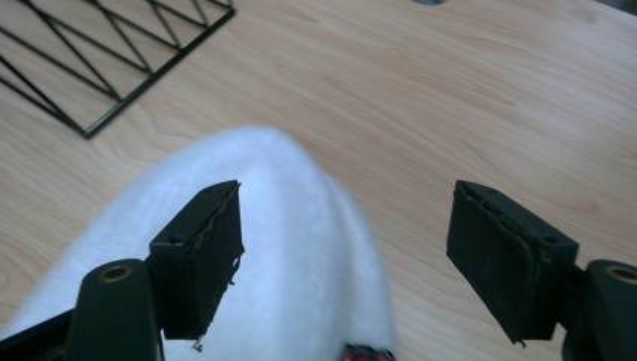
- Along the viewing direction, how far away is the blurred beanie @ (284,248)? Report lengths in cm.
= 19.2
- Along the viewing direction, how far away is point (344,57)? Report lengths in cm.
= 26.6
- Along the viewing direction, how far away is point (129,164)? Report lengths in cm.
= 21.0
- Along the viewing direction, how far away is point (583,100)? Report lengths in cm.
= 26.1
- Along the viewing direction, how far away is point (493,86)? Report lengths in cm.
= 26.2
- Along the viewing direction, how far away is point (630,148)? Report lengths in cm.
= 24.3
